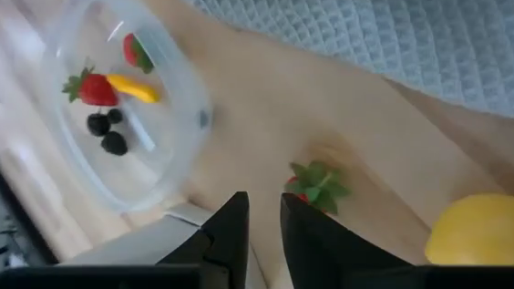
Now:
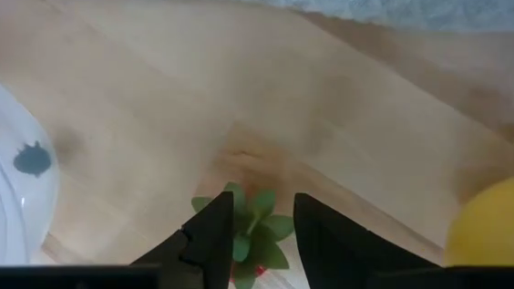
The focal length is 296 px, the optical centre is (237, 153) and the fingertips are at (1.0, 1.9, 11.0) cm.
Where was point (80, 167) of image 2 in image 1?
[223, 131]
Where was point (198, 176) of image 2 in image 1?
[294, 154]
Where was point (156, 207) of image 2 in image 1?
[262, 168]
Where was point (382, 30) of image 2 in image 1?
[425, 97]
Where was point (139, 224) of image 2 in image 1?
[247, 177]
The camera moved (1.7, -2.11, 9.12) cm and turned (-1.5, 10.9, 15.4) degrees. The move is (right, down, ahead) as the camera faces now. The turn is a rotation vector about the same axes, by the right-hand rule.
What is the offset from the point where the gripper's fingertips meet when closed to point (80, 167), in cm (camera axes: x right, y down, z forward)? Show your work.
Match in image 1: (223, 131)
Lens distortion: small
Without the rotation = (223, 131) rotated by (1.5, -10.9, -15.4) degrees = (159, 135)
Shift in x = 159 - 80 = 79 px
Pixels from centre = 159 - 237 = -78 px
Depth = (focal length · move right - pixels from centre · move ahead) / shift = (296 · 1.7 - (-78) · 9.12) / 79 = (503.2 - (-711.36)) / 79 = 1214.56 / 79 = 15.4 cm
Right of the camera = (x - centre x) · depth / focal length = (80 - 237) · 15.4 / 296 = -8.2 cm
Down from the camera = (y - centre y) · depth / focal length = (167 - 153) · 15.4 / 296 = 0.7 cm
Offset = (right, down, depth) - fingertips = (-8.2, 0.7, 15.4) - (1.0, 1.9, 11.0) = (-9.2, -1.2, 4.4) cm
Between the fingers? no
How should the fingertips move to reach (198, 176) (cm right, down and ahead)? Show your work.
Match in image 1: (294, 154)
Lens distortion: small
Without the rotation = (294, 154) rotated by (1.5, -10.9, -15.4) degrees = (235, 139)
Shift in x = 235 - 198 = 37 px
Pixels from centre = 235 - 237 = -2 px
Depth = (focal length · move right - pixels from centre · move ahead) / shift = (296 · 1.7 - (-2) · 9.12) / 37 = (503.2 - (-18.24)) / 37 = 521.44 / 37 = 14.1 cm
Right of the camera = (x - centre x) · depth / focal length = (198 - 237) · 14.1 / 296 = -1.9 cm
Down from the camera = (y - centre y) · depth / focal length = (176 - 153) · 14.1 / 296 = 1.1 cm
Offset = (right, down, depth) - fingertips = (-1.9, 1.1, 14.1) - (1.0, 1.9, 11.0) = (-2.9, -0.8, 3.1) cm
Between the fingers? no
